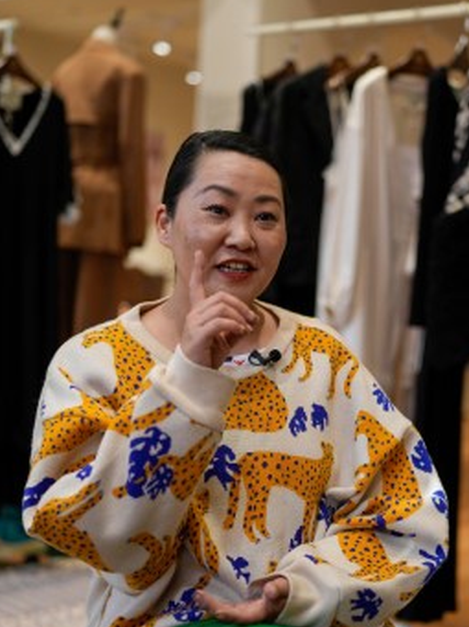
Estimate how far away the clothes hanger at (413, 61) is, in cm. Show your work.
Opposite edges: (390, 69), (433, 69)
Real span ≈ 12.8 cm
Span in the image = 433 - 390 = 43 px
Focal length ≈ 1100 px
Distance = focal length · real span / span in the image = 1100 · 12.8 / 43 = 327.4 cm
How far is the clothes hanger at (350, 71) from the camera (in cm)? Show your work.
Opposite edges: (330, 73), (379, 65)
Real span ≈ 15.0 cm
Span in the image = √((379 - 330)² + (73 - 65)²) = 50 px
Distance = focal length · real span / span in the image = 1100 · 15.0 / 50 = 330.0 cm
